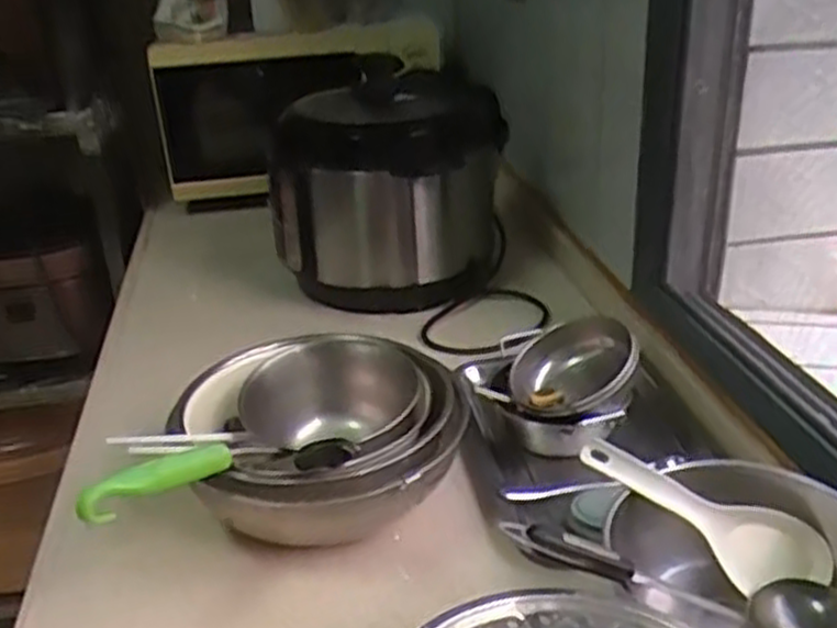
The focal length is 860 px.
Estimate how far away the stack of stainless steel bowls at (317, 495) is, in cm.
70.8
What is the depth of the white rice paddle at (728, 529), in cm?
62.7
